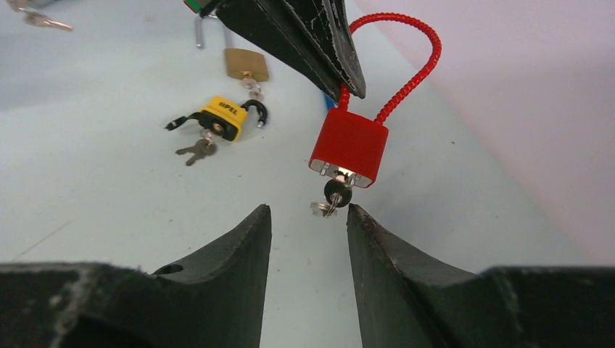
Would pushing the silver key seen at 204,148 toward the gripper mean moving it leftward in the camera's view?

no

If this photo were printed on clear film and viewed from the front, would the silver key seen at 204,148 be on the left or right of the red padlock?

left

